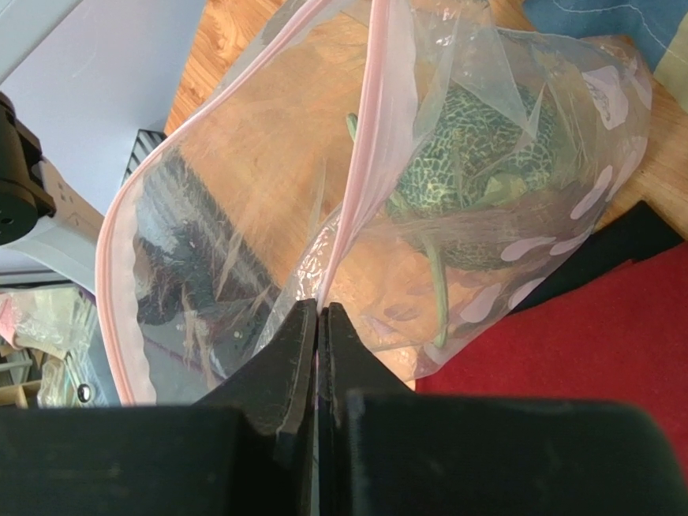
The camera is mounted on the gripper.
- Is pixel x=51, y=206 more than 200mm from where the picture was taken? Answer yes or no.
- Yes
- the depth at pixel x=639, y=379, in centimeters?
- 29.6cm
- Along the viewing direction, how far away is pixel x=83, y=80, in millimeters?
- 679mm
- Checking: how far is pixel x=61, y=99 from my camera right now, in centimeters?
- 68.2cm
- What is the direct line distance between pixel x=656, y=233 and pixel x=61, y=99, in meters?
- 0.718m
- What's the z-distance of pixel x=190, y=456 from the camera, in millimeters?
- 32mm
